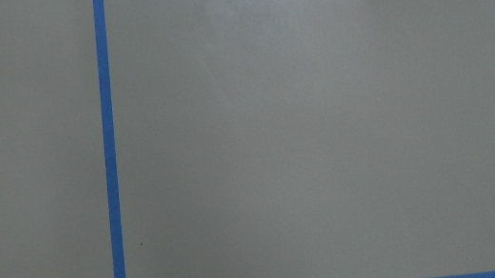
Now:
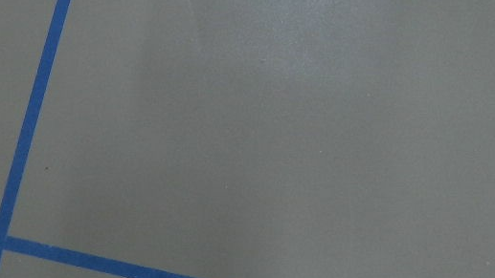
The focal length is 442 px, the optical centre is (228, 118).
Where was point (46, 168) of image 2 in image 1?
[140, 244]
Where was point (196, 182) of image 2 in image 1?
[265, 215]
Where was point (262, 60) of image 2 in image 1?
[283, 99]
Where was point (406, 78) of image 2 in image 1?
[404, 75]
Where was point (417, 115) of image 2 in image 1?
[423, 101]
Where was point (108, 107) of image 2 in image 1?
[173, 178]
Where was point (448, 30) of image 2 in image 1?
[424, 24]
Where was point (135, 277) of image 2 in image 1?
out of view
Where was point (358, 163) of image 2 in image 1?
[389, 156]
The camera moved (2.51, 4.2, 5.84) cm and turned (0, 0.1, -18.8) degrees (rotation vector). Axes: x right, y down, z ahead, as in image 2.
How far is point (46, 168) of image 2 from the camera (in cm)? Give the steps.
In image 1: (140, 244)
Lens distortion: small
Corrected for the turn = (140, 244) rotated by (0, -0.1, 18.8) degrees = (103, 209)
Disparity in x = 103 - 46 = 57 px
Pixels from centre = 103 - 228 = -125 px
Depth = (focal length × move right - pixels from centre × move ahead) / disparity = (442 × 2.51 - (-125) × 5.84) / 57 = (1109.42 - (-730)) / 57 = 1839.42 / 57 = 32.3 cm
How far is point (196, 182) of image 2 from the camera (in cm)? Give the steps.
In image 1: (265, 215)
Lens distortion: small
Corrected for the turn = (265, 215) rotated by (0, -0.1, 18.8) degrees = (231, 222)
Disparity in y = 222 - 182 = 40 px
Pixels from centre = 222 - 118 = 104 px
Depth = (focal length × move down - pixels from centre × move ahead) / disparity = (442 × 4.2 - 104 × 5.84) / 40 = (1856.4 - 607.36) / 40 = 1249.04 / 40 = 31.2 cm
